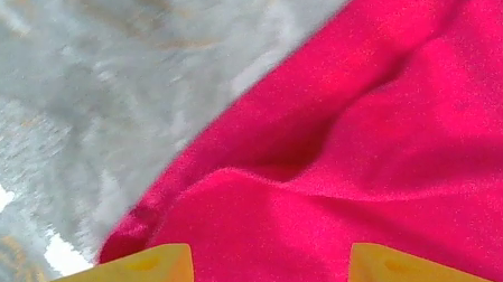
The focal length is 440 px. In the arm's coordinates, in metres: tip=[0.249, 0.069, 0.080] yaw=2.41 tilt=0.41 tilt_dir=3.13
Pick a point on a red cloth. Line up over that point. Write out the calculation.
Red cloth: pixel (439, 129)
Where the gripper would land: (213, 173)
Error right in the picture ≈ 0.094 m
Error up in the picture ≈ 0.009 m
Picture right, in the arm's axes = (cos(yaw), sin(yaw)) = (cos(2.41), sin(2.41)) = (-0.744, 0.668)
Picture up, in the arm's axes = (-sin(yaw), cos(yaw)) = (-0.668, -0.744)
Move = error right × picture right + error up × picture up = 0.094 × (-0.744, 0.668) + 0.009 × (-0.668, -0.744) = (-0.076, 0.056) m
Target = tip + move = (0.249, 0.069) + (-0.076, 0.056) = (0.173, 0.125) m
Length of the move = √((-0.076)² + 0.056²) = 0.094 m
Lined up before moving (within 0.02 m)? 0.094 ≥ 0.02, so no
